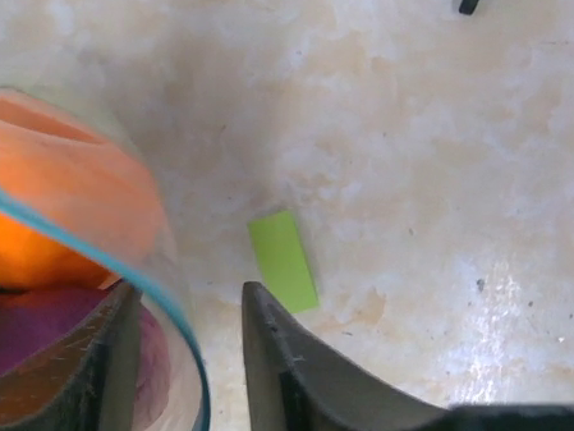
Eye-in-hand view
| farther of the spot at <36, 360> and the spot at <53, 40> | spot at <53, 40> |
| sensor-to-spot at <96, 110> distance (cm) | 32.5 |
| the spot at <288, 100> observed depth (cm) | 31.7 |
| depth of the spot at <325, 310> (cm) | 31.7 |
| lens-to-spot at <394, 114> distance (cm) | 31.1 |
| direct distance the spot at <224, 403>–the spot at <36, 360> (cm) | 25.5 |
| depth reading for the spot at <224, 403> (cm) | 32.4 |
